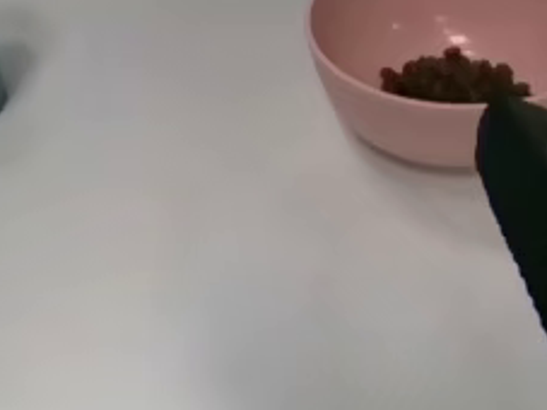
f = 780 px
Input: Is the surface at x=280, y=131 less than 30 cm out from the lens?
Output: no
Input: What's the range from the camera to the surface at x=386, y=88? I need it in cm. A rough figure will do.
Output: 46 cm
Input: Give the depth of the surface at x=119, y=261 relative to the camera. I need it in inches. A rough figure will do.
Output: 16 in
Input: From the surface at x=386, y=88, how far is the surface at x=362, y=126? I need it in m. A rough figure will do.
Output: 0.06 m
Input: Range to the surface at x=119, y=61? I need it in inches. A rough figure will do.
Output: 21 in
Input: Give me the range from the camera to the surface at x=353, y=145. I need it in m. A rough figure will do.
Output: 0.45 m
